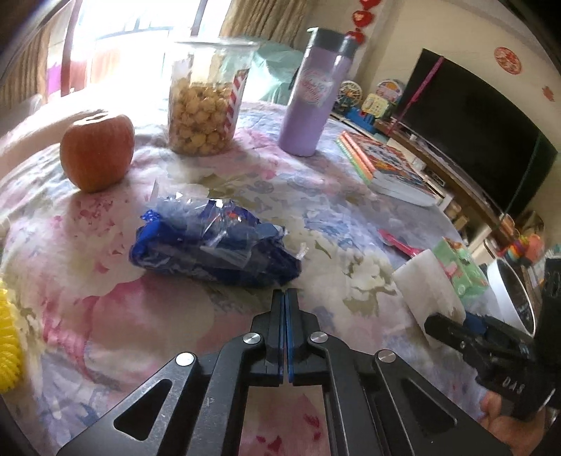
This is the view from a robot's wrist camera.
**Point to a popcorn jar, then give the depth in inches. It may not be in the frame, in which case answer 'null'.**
(x=207, y=102), 7 inches

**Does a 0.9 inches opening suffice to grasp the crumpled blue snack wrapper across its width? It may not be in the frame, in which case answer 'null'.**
no

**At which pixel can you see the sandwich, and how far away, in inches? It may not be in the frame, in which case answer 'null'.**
null

